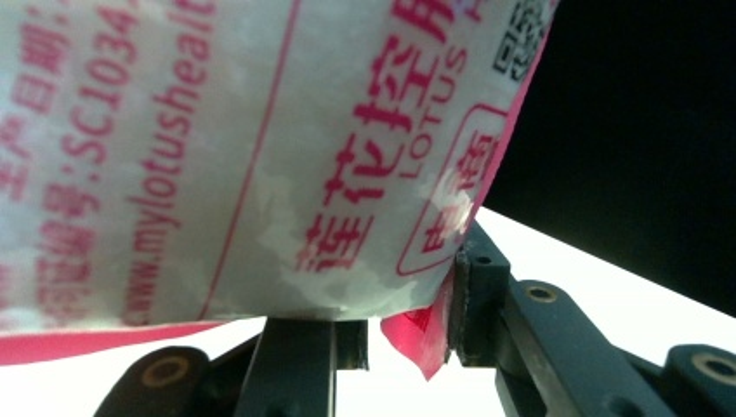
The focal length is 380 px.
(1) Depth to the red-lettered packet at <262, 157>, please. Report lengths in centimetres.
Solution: 4 centimetres
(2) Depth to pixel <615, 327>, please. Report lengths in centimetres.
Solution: 23 centimetres
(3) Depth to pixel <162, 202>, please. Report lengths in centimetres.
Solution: 4 centimetres
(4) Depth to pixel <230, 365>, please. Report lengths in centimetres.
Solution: 6 centimetres
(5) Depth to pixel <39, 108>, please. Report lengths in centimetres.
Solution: 4 centimetres
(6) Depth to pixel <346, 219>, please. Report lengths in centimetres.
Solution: 5 centimetres
